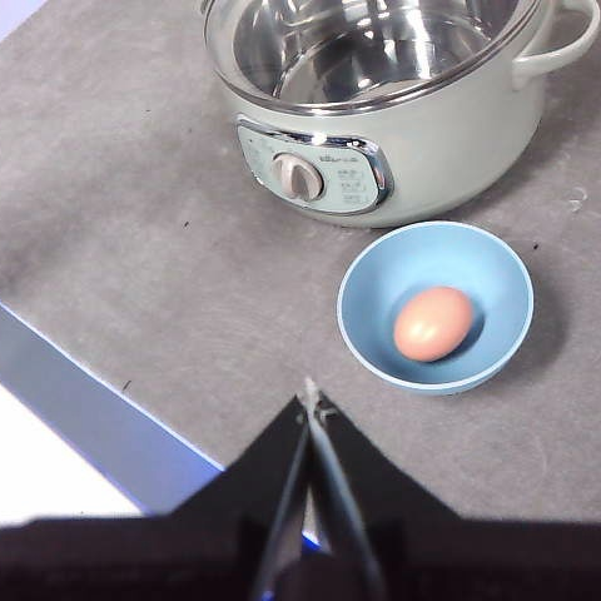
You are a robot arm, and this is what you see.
depth at the blue bowl at pixel (417, 257): 39.5 centimeters.
grip width for the smooth oval egg at pixel (433, 322): 5.6 centimeters.
spatial distance the smooth oval egg at pixel (433, 322) to the blue bowl at pixel (417, 257): 5.5 centimeters.
the smooth oval egg at pixel (433, 322) depth estimate: 36.3 centimeters.
